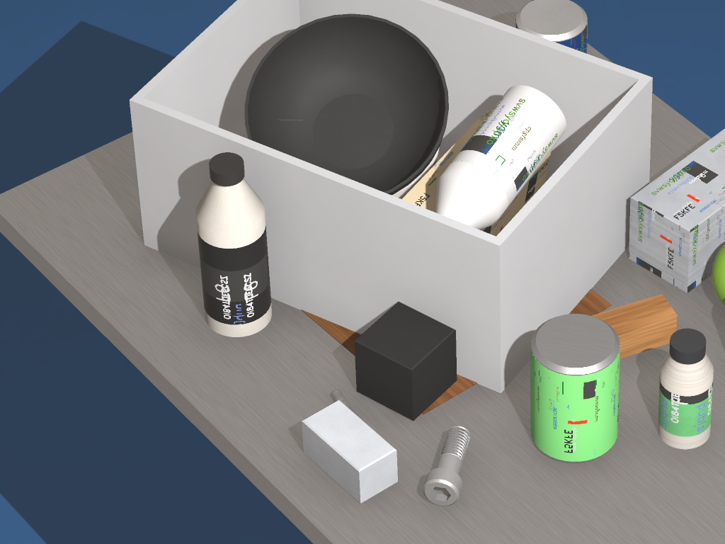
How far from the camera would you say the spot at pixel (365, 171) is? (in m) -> 2.96 m
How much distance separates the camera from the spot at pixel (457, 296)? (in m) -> 2.81 m
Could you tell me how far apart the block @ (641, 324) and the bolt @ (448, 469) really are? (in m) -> 0.24 m
